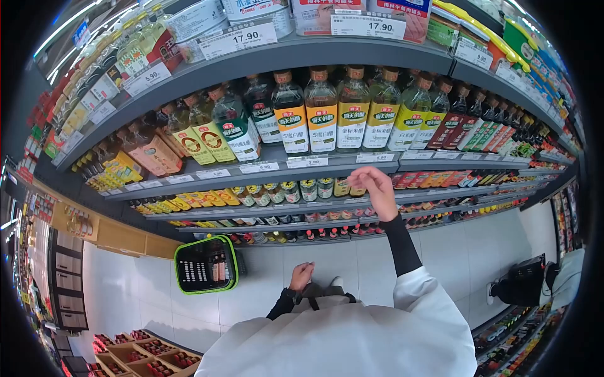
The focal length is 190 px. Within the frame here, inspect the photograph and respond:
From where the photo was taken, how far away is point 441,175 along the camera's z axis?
0.618 meters

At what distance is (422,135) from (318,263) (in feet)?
3.810

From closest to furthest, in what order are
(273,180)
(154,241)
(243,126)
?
(243,126) < (273,180) < (154,241)

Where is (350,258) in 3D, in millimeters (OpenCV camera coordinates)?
(420, 492, 1388)

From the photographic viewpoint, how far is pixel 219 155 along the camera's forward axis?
472 millimetres

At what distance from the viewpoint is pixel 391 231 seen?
1.245 ft

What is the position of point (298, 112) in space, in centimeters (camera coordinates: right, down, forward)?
(0.5, -16.5, 36.1)

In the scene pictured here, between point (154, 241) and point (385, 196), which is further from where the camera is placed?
point (154, 241)

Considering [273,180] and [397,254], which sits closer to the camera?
[397,254]

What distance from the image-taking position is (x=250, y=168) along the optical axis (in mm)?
480

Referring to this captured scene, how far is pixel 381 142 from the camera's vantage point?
43.5 cm

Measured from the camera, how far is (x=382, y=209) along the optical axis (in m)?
0.351

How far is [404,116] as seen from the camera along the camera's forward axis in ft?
1.121

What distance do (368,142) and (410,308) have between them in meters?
0.403

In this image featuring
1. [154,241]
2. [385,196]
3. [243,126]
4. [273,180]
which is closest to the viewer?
[385,196]

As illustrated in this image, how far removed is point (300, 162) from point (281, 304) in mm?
408

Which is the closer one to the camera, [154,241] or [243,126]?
[243,126]

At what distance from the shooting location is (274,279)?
4.582 ft

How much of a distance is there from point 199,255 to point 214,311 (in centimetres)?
53.4

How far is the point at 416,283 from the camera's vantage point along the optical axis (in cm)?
33.7

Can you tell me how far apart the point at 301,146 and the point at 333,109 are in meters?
0.133

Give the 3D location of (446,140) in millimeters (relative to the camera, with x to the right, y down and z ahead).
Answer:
(423, -152, 403)

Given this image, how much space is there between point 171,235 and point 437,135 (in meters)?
1.610
